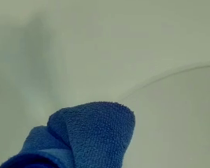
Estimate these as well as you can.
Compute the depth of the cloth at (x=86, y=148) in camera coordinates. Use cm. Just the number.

7.3

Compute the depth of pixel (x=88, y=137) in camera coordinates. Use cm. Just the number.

8.0

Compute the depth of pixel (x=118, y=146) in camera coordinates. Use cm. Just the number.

7.9

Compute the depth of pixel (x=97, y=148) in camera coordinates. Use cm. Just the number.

7.5

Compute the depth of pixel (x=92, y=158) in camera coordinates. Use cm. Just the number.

6.8

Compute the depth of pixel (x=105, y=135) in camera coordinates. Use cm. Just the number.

8.2

